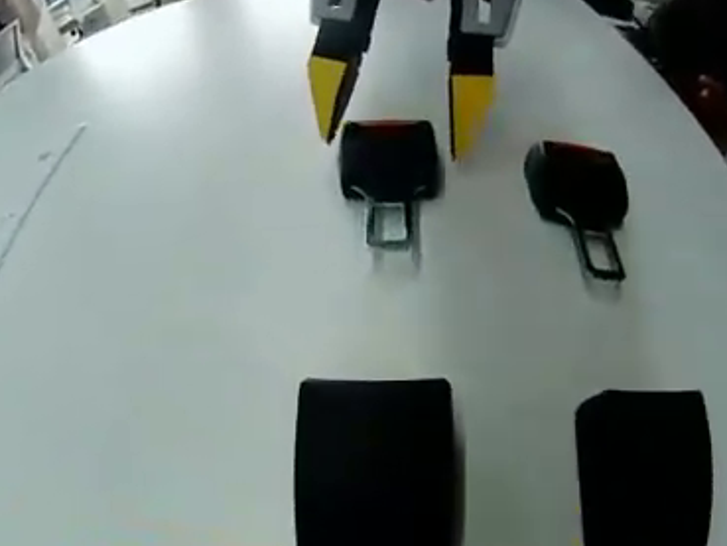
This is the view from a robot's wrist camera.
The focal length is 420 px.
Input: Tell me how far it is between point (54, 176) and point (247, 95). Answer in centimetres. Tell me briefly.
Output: Looks like 17.6 centimeters.
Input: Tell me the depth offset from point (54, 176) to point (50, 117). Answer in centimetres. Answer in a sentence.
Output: It's 8.3 centimeters farther away.
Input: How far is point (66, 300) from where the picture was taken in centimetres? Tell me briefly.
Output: Somewhere near 19.7 centimeters.
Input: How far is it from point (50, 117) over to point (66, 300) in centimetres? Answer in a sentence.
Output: It's about 32.3 centimeters.
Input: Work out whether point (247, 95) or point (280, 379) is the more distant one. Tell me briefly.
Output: Point (247, 95), I'd say.
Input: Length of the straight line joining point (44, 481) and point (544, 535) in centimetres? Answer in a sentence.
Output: My estimate is 22.1 centimeters.
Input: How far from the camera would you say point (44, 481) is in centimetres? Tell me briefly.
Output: Looks like 13.6 centimeters.
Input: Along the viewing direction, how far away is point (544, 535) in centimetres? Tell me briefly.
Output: 11.8 centimeters or so.
